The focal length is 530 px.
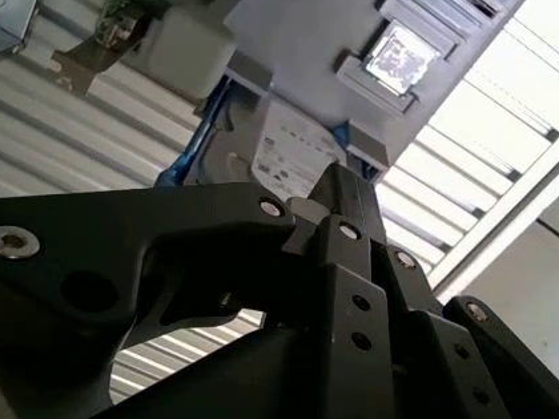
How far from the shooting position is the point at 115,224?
0.086 meters

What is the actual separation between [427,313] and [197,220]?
0.047m

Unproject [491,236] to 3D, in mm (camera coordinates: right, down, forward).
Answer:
(171, 21, 411)

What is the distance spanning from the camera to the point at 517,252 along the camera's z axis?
4.596ft

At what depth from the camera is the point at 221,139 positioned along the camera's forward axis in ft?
0.895

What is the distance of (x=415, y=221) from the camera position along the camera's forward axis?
16.09 inches

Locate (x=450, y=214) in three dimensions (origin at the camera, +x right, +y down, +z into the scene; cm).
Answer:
(13.4, 0.4, 40.3)

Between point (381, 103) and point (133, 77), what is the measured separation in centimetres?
16.9

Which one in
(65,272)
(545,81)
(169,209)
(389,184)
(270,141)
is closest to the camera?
(65,272)

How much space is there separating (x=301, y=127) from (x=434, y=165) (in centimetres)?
11.2

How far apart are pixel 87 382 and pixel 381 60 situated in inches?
11.55

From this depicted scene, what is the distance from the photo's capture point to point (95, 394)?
0.073 metres

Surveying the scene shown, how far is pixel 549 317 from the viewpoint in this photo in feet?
4.960

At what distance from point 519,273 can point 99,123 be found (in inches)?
53.05

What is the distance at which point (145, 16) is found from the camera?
312 millimetres

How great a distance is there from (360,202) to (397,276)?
0.033 m

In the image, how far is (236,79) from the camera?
31.6 centimetres

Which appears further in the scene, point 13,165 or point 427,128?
point 13,165

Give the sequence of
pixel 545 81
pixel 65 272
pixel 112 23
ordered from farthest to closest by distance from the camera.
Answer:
pixel 545 81, pixel 112 23, pixel 65 272

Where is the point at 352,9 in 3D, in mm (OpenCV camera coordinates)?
(45, -124, 324)

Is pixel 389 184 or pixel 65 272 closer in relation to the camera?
pixel 65 272

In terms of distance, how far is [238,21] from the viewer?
1.099 feet
